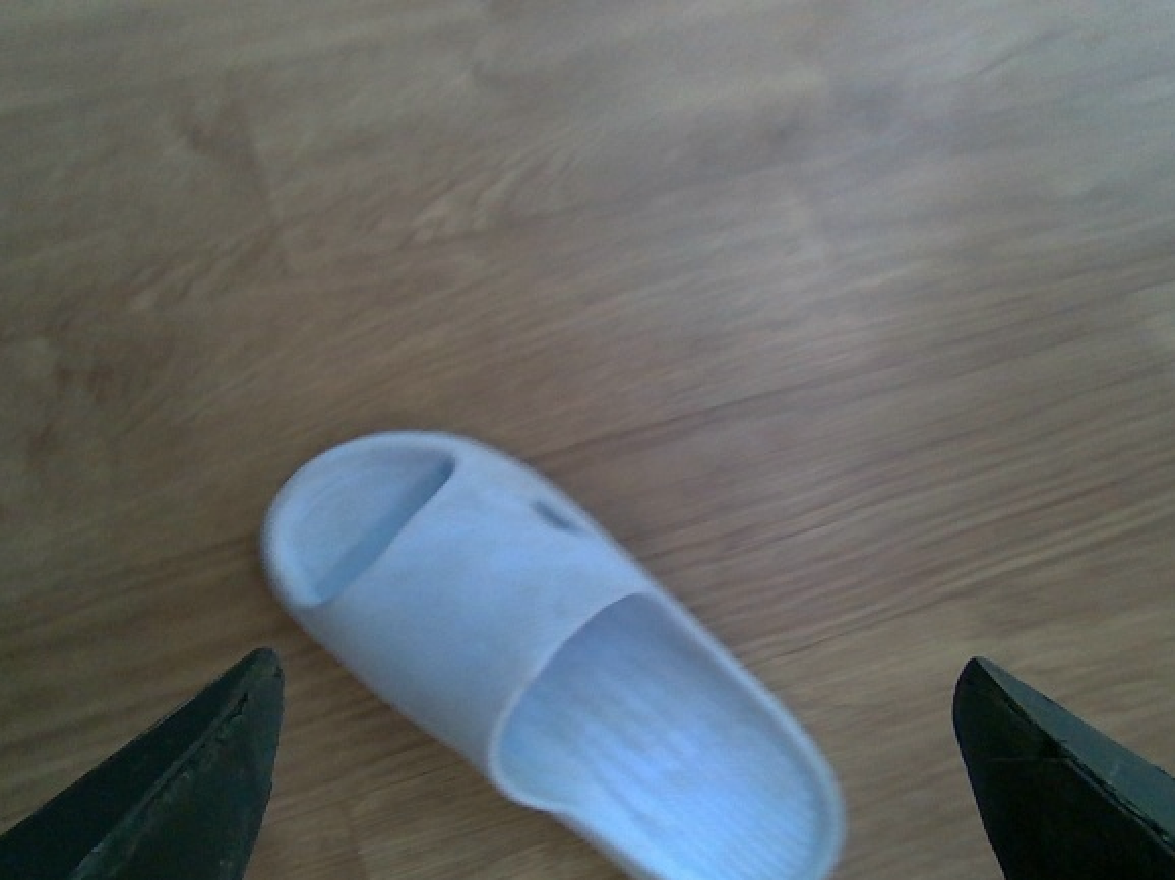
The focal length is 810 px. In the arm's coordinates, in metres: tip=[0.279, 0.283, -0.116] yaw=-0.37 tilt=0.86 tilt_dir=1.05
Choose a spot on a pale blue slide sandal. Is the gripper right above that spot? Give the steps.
Pale blue slide sandal: at (454, 572)
Spot straight below the gripper: (481, 735)
Offset right in the picture ≈ -0.011 m
Offset up in the picture ≈ 0.055 m
Picture right, in the arm's axes = (cos(yaw), sin(yaw)) = (cos(-0.37), sin(-0.37)) = (0.932, -0.362)
Picture up, in the arm's axes = (-sin(yaw), cos(yaw)) = (0.362, 0.932)
Move = offset right × picture right + offset up × picture up = -0.011 × (0.932, -0.362) + 0.055 × (0.362, 0.932) = (0.010, 0.055) m
Target = tip + move = (0.279, 0.283) + (0.010, 0.055) = (0.289, 0.338) m
Distance to move = √(0.010² + 0.055²) = 0.056 m
Lined up (within 0.02 m)? 0.056 ≥ 0.02, so no
